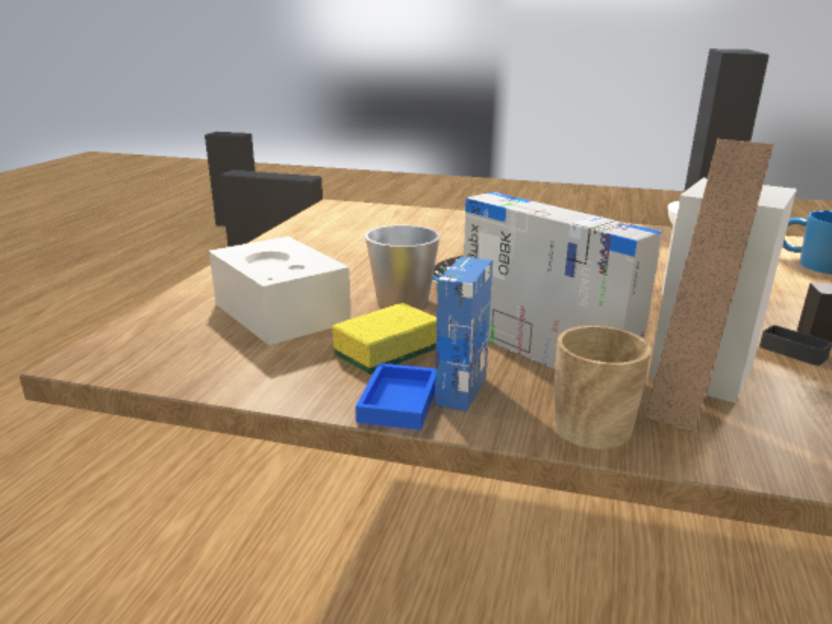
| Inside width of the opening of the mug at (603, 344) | 0.068 m |
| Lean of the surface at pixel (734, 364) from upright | 0 degrees |
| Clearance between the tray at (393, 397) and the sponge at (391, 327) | 0.012 m |
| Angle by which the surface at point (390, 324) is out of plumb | 90 degrees |
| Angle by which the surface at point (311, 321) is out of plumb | 0 degrees |
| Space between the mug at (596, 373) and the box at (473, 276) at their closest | 0.073 m |
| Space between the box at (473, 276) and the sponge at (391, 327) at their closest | 0.055 m |
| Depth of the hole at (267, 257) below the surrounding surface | 0.009 m |
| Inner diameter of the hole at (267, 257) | 0.053 m |
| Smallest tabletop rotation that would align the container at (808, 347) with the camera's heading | 42 degrees |
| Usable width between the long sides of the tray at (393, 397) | 0.049 m |
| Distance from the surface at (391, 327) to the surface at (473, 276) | 0.148 m |
